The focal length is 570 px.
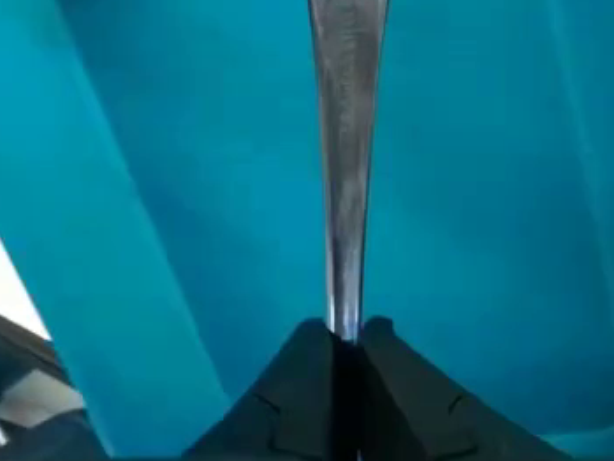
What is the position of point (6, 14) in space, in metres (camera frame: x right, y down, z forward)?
(-0.106, -0.076, 0.198)

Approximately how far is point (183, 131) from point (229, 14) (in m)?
0.047

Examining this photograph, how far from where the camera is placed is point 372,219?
0.209m

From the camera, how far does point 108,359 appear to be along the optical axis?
206 millimetres

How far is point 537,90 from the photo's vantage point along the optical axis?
18.0cm

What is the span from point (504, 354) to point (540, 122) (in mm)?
85

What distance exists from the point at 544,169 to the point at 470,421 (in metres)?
0.140

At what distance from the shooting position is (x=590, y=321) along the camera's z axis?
0.199 metres

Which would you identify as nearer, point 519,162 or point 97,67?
point 519,162

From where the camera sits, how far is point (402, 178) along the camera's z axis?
20.1cm

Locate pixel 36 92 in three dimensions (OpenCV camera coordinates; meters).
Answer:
(-0.098, -0.050, 0.203)

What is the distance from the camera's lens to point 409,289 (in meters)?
0.213

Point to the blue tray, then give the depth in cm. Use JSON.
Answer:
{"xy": [159, 192], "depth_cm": 23.2}

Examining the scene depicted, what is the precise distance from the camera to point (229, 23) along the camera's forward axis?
202 millimetres

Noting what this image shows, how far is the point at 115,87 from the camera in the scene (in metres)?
0.221

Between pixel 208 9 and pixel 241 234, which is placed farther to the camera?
pixel 241 234

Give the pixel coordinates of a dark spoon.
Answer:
(349, 51)

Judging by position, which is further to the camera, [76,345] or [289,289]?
[289,289]

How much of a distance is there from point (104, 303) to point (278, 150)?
0.284 feet
